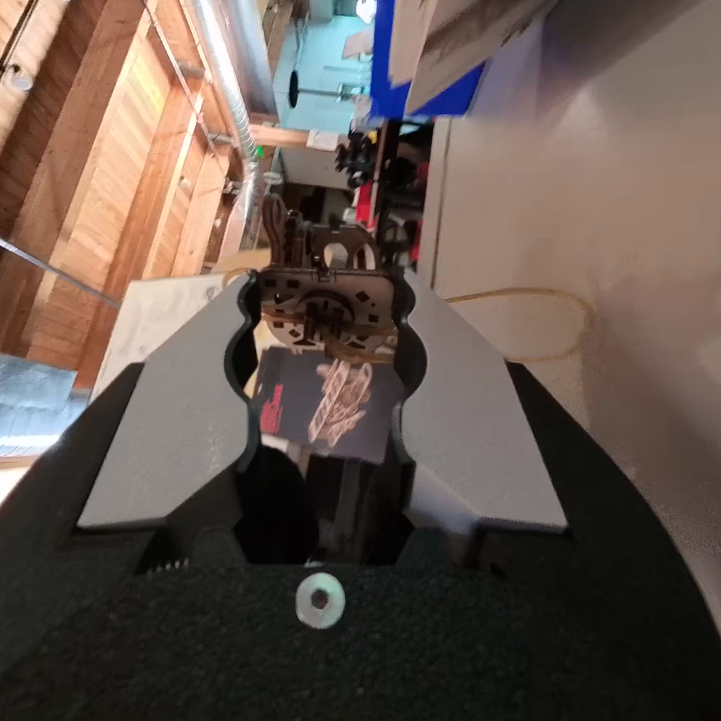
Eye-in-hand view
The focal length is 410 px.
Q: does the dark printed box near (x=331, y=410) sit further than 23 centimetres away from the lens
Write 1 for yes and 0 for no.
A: 1
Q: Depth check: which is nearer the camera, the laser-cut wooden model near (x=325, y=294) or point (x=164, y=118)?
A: the laser-cut wooden model near (x=325, y=294)
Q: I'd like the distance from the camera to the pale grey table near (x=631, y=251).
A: 12 centimetres
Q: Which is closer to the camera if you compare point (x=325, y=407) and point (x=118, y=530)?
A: point (x=118, y=530)
